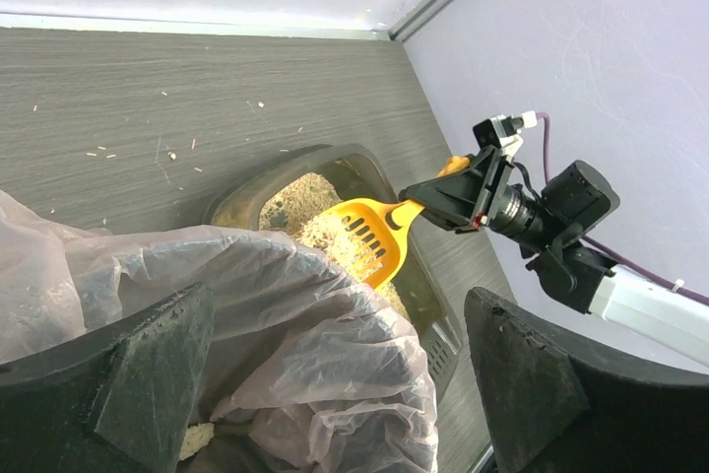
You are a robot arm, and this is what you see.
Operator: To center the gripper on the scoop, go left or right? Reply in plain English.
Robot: Right, that's it.
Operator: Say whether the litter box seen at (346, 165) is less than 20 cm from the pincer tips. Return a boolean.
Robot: false
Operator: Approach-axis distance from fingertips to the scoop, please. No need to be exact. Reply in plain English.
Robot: Close to 24 cm.
